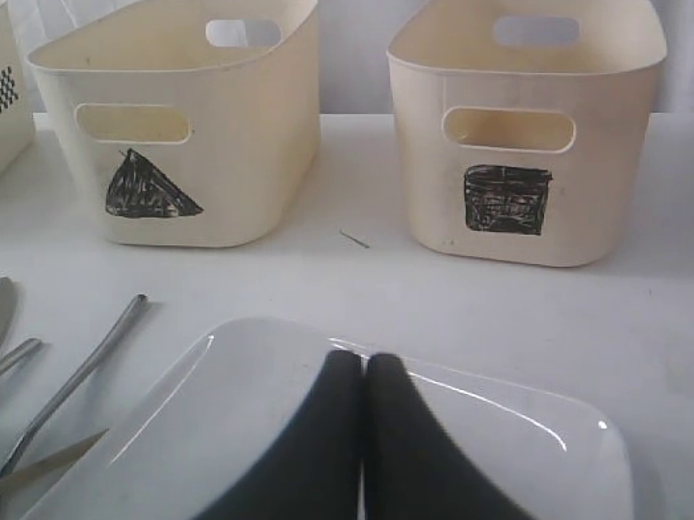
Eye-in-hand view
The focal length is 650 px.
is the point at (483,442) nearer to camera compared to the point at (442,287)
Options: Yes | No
Yes
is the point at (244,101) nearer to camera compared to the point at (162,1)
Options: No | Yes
Yes
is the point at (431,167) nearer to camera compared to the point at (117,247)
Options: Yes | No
Yes
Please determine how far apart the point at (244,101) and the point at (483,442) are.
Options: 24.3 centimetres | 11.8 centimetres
24.3 centimetres
